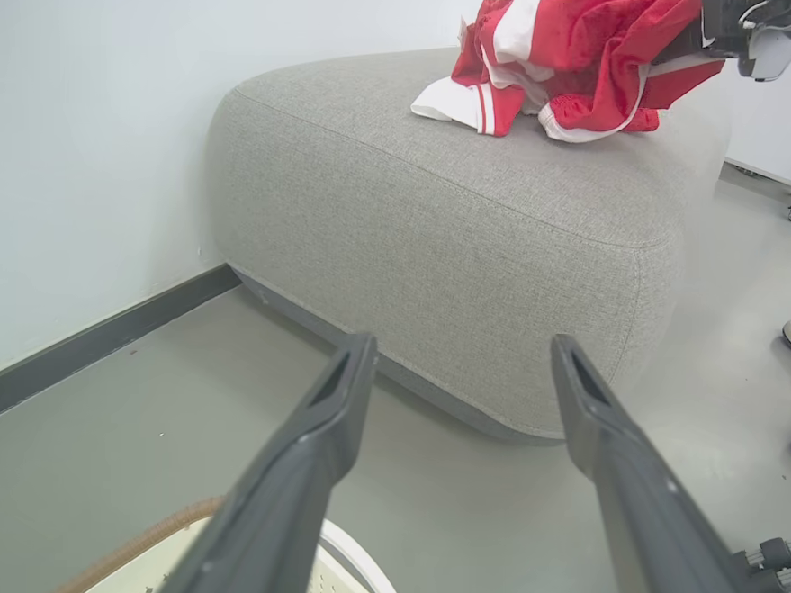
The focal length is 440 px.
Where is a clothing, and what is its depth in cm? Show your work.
Location: (562, 45)
Edges: (455, 65), (722, 65)
Size in pixels = 722 − 455 = 267 px
True size ≈ 25.6 cm
Depth = focal length × true size / size in pixels = 440 × 25.6 / 267 = 42.2 cm
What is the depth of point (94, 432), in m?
0.48
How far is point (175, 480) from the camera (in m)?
0.46
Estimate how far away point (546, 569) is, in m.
0.47
